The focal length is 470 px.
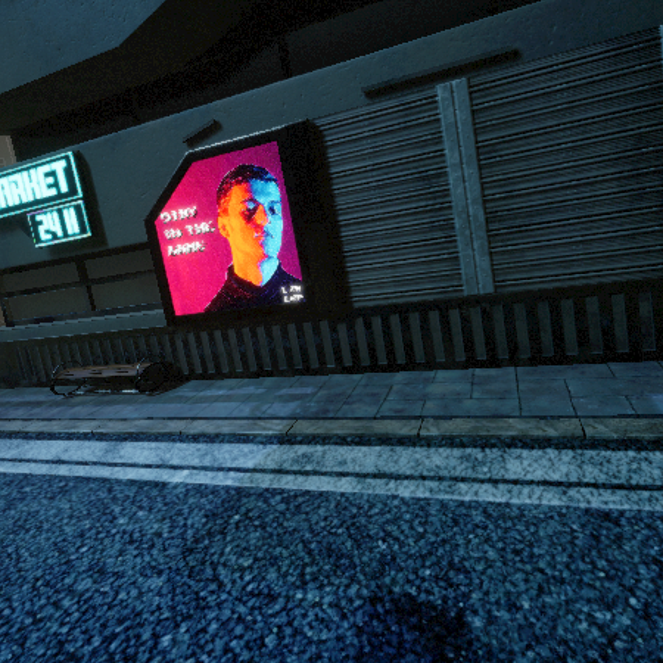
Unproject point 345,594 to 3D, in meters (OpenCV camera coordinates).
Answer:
(0.07, 1.36, 2.64)

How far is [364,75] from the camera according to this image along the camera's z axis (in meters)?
4.79

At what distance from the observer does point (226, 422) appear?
5076 mm

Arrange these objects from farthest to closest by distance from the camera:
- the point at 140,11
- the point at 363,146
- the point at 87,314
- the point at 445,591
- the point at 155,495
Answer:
the point at 87,314 → the point at 140,11 → the point at 363,146 → the point at 155,495 → the point at 445,591

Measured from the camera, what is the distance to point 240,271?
5.95 metres

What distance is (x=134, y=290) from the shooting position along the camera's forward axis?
704cm

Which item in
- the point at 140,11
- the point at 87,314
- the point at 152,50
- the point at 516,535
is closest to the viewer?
the point at 516,535

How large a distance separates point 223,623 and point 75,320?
241 inches

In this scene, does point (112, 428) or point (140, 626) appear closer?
point (140, 626)

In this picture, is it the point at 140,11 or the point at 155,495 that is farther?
the point at 140,11

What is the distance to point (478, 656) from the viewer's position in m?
2.20

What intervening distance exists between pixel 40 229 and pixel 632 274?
7.54 meters

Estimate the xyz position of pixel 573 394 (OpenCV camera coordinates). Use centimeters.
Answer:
(213, 53, 431)

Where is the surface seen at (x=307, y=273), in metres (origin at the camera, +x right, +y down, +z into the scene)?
(-0.30, -0.71, 5.55)

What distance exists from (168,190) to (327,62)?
9.17 feet

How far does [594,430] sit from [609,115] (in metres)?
2.80

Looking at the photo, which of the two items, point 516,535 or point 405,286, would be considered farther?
point 405,286

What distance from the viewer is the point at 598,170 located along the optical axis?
435cm

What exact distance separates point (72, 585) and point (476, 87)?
518 cm

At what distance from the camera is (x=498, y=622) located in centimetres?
235

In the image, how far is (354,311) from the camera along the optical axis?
555 cm

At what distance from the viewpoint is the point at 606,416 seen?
3879 millimetres

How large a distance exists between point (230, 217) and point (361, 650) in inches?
186
